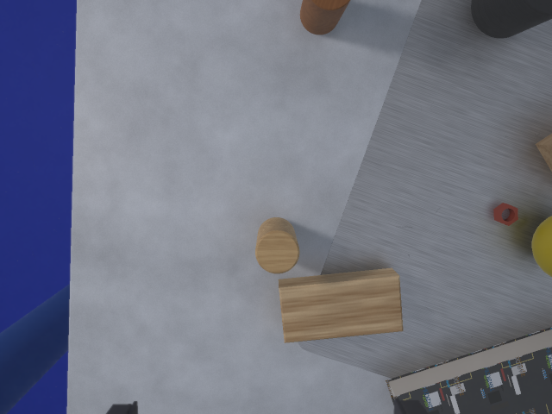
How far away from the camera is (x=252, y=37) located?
374mm

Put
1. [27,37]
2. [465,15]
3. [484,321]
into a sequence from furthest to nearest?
[27,37] > [484,321] > [465,15]

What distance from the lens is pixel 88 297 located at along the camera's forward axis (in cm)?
40.2

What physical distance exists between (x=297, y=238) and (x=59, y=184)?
3.575 ft

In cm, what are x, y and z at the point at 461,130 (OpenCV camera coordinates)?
(15.1, -6.2, 38.5)

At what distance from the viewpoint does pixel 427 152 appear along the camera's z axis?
15.25 inches

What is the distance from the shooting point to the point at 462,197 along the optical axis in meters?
0.39

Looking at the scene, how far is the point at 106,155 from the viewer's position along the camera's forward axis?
38.6cm

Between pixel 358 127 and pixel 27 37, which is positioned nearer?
pixel 358 127

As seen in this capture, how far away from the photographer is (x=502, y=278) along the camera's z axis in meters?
0.40

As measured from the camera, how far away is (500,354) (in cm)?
39.8

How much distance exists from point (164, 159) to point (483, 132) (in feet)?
0.86

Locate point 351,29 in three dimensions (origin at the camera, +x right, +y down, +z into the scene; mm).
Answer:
(60, -140, 374)

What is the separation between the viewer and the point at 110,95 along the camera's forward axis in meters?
0.38

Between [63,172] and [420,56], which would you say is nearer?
[420,56]

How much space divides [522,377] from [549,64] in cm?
25.4

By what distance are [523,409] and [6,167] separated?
1327 millimetres
